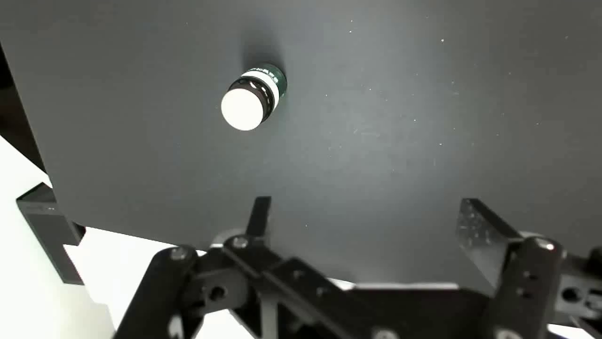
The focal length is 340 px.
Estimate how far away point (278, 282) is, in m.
0.088
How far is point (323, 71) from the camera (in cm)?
50.5
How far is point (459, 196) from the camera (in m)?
0.577
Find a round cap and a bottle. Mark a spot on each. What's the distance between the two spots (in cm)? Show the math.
Round cap: at (241, 104), depth ≈ 43.0 cm
Bottle: at (256, 92), depth ≈ 42.5 cm
Offset across the image ≈ 2.3 cm
Depth offset = 43.0 - 42.5 = 0.5 cm
Total distance = √(offset across the image² + depth offset²) = √(2.3² + 0.5²) = 2.4 cm
